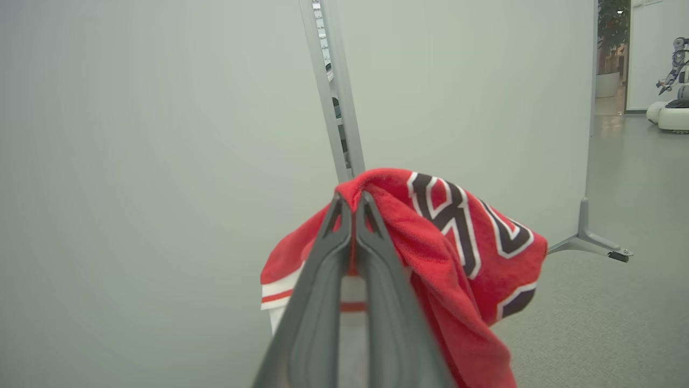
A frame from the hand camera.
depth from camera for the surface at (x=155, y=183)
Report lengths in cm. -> 54.6
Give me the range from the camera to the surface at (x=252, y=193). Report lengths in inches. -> 24.7
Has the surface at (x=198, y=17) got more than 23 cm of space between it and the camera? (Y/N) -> Y
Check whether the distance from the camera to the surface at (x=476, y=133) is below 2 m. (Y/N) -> Y
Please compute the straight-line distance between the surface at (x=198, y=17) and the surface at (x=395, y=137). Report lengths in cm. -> 52.9
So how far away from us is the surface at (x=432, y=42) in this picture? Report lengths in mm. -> 710
